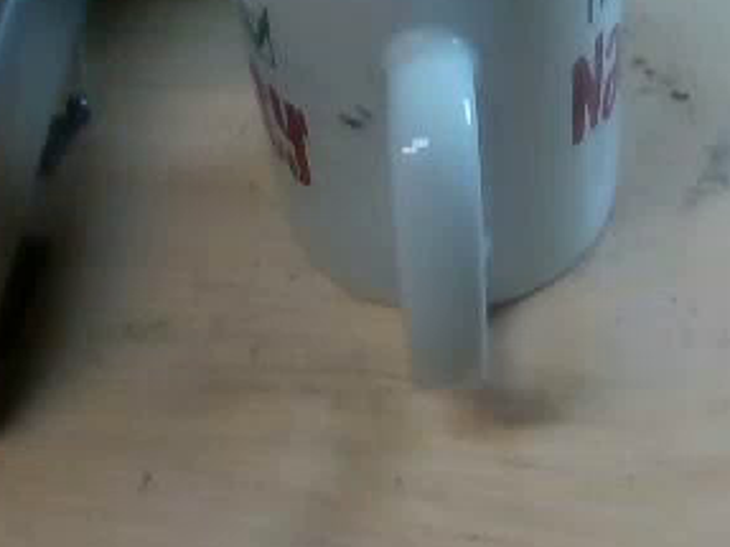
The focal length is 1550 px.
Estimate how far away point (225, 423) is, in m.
0.348
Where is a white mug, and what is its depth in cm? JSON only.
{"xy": [423, 64], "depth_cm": 28.3}
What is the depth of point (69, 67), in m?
0.391
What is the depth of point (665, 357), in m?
0.344
